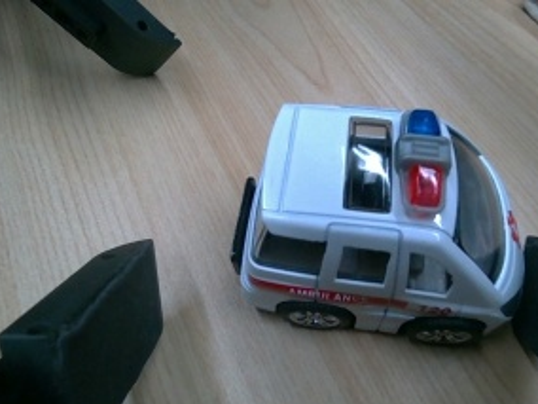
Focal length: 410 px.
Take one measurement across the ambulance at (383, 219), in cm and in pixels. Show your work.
Real size ≈ 4.8 cm
Opposite edges: (370, 331), (396, 111)
Size in the image = √((396 − 370)² + (331 − 111)²) = 222 px
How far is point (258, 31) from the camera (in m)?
0.150
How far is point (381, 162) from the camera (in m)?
0.075
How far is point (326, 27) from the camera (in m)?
0.151
